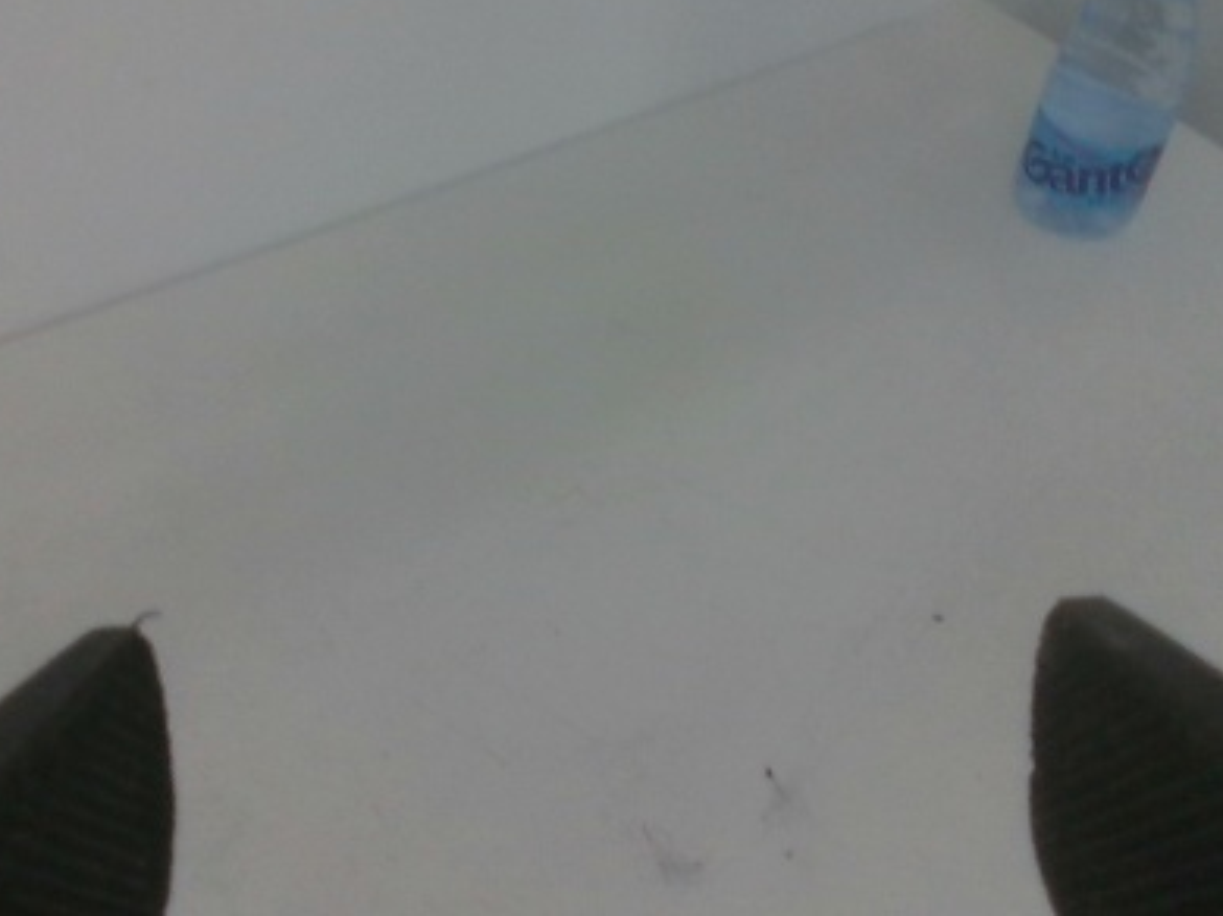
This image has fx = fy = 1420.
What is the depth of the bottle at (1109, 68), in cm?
66.7
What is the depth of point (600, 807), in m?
0.503
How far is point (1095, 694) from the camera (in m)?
0.105
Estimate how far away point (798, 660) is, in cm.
55.0
